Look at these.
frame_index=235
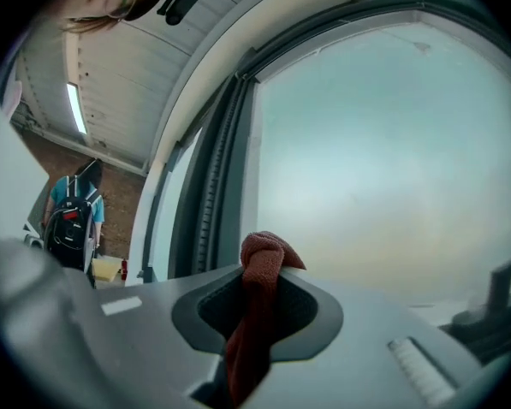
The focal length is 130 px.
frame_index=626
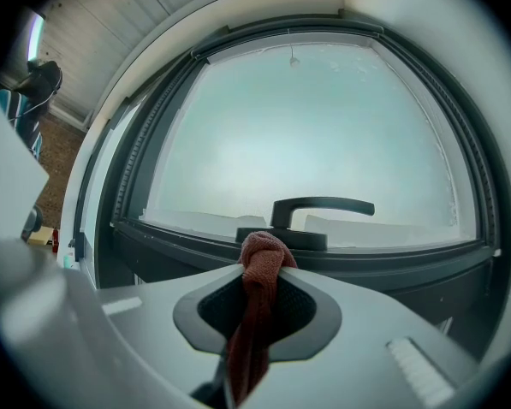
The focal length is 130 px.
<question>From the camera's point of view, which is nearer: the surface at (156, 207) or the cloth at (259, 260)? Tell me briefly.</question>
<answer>the cloth at (259, 260)</answer>
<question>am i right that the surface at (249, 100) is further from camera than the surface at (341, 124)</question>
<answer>Yes.</answer>
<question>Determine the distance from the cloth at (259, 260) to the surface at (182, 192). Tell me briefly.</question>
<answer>That's roughly 25.8 centimeters.</answer>
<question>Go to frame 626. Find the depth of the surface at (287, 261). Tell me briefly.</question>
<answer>Close to 9.6 centimeters.</answer>
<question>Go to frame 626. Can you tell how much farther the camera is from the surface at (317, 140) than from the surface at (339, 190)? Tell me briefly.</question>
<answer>Just about 2.6 centimeters.</answer>
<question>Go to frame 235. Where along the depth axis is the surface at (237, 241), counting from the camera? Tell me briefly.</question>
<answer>Its depth is about 26.5 centimeters.</answer>
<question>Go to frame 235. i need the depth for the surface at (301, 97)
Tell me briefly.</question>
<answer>About 25.3 centimeters.</answer>
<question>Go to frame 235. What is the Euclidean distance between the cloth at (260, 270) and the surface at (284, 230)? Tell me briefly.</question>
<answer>My estimate is 12.9 centimeters.</answer>
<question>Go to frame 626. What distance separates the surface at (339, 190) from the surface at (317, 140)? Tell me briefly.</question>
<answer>Somewhere around 9.9 centimeters.</answer>
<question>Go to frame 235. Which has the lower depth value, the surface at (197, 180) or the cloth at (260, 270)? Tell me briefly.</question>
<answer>It's the cloth at (260, 270).</answer>
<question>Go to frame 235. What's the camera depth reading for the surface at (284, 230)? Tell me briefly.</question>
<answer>I'd say 20.3 centimeters.</answer>
